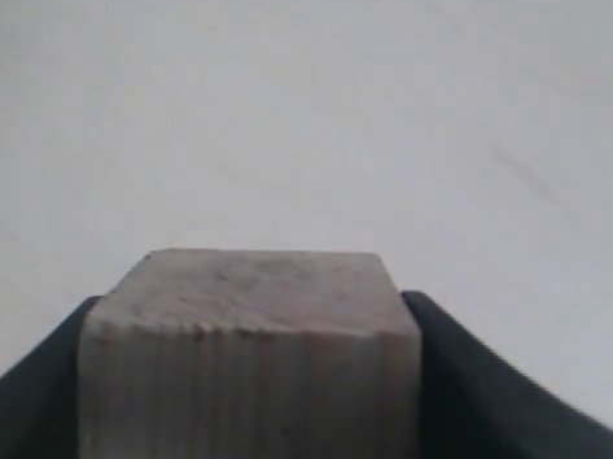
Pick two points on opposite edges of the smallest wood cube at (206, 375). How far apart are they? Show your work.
Real span ≈ 4.6 cm
Edge pixels: (79, 375), (419, 375)
Span in pixels = 419 − 79 = 340 px
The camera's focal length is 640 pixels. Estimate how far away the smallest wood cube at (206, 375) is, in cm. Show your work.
Depth = focal length × real span ÷ span in pixels = 640 × 4.6 ÷ 340 = 8.7 cm
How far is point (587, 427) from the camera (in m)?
0.072
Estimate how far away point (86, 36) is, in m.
0.250
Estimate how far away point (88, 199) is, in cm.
25.2
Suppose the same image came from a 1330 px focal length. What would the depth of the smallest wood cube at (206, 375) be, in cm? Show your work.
Depth = focal length × real span ÷ span in pixels = 1330 × 4.6 ÷ 340 = 18.0 cm
